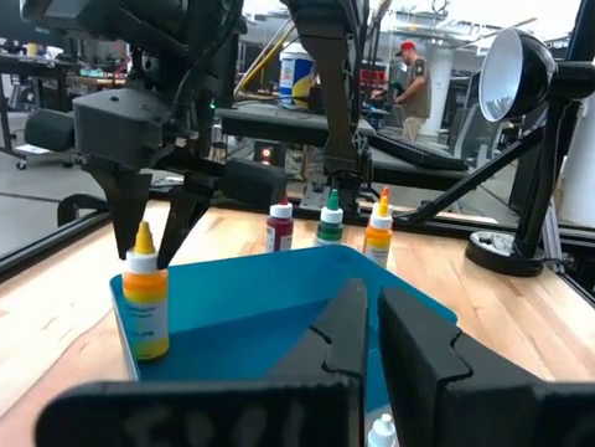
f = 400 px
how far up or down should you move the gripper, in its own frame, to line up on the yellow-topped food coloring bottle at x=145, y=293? Down 11.5cm.
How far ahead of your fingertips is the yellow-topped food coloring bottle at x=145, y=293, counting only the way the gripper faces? About 20.7cm.
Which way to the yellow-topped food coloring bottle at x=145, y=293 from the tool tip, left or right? Left.
